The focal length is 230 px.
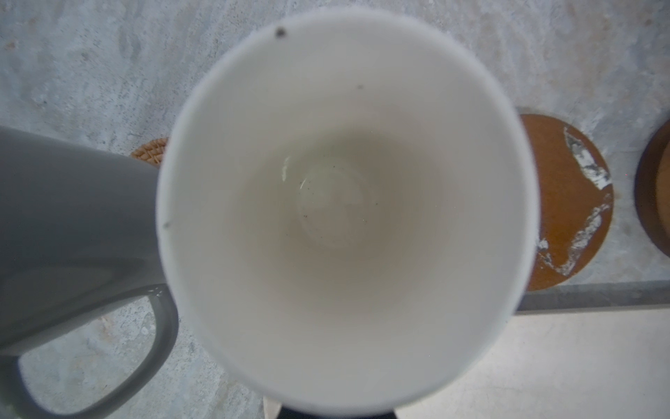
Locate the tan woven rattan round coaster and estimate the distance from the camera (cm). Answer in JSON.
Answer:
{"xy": [150, 154], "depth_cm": 17.6}

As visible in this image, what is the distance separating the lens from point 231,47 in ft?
0.574

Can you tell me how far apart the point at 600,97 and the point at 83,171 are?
0.962 feet

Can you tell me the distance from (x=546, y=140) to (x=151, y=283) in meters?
0.249

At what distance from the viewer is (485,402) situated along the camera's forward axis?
170mm

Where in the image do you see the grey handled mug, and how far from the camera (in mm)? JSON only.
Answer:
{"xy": [72, 217], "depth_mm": 79}

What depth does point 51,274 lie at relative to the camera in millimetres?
73

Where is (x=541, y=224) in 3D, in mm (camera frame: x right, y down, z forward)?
(140, 6, 154)

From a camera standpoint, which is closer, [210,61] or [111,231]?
[111,231]

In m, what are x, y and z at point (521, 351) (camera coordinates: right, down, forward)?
(0.137, 0.091, 0.167)

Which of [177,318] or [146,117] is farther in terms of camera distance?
[146,117]

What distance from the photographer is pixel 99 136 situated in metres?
0.185

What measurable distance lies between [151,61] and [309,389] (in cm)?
23.4

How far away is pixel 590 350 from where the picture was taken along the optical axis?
0.536 feet

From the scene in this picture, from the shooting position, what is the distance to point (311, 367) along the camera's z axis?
62 millimetres

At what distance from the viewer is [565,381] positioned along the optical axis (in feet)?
0.543

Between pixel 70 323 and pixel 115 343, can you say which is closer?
pixel 70 323

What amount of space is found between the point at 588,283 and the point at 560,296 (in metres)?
0.020

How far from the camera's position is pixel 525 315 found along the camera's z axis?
165 millimetres
